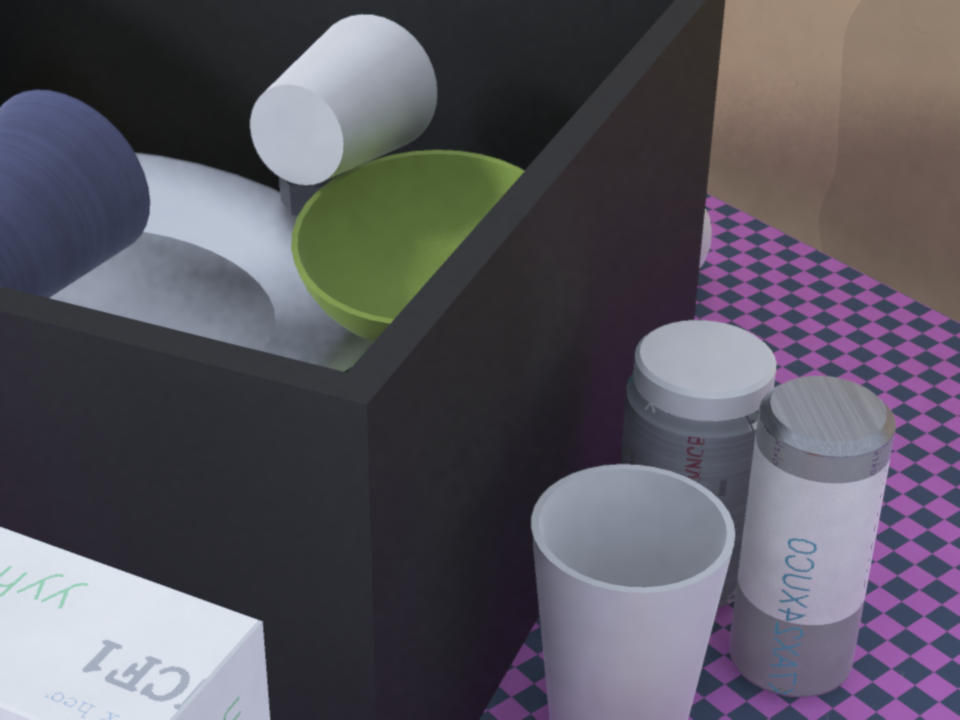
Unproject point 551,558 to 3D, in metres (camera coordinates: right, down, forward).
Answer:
(0.026, 0.073, 0.615)

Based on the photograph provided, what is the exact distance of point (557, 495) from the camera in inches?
25.62

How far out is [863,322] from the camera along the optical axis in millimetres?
965

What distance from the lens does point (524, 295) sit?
626mm

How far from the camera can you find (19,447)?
1.895 feet

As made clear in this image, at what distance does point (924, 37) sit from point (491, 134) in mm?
266

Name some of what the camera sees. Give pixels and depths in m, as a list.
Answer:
- can (809, 533): 0.659 m

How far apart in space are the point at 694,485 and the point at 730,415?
0.053 meters

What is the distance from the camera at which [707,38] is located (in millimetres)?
805

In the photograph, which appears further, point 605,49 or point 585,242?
point 605,49

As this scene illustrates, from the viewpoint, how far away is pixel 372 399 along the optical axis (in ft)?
1.667

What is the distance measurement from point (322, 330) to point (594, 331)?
5.38 inches

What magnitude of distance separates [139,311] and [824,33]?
473 millimetres

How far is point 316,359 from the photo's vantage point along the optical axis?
2.495ft

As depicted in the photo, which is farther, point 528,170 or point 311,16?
point 311,16

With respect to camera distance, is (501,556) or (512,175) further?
(512,175)

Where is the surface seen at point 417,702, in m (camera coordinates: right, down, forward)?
(-0.023, 0.126, 0.616)

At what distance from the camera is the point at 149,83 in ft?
3.184
